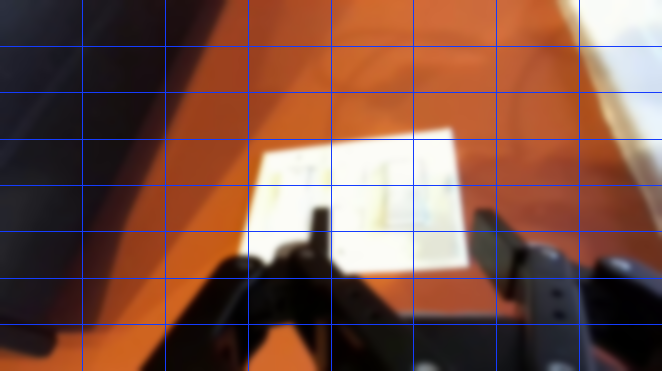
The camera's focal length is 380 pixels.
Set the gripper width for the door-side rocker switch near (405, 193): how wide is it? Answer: 3 centimetres, roughly.
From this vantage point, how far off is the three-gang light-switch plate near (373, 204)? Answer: It's 28 centimetres away.
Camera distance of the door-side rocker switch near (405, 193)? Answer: I'd estimate 28 centimetres.
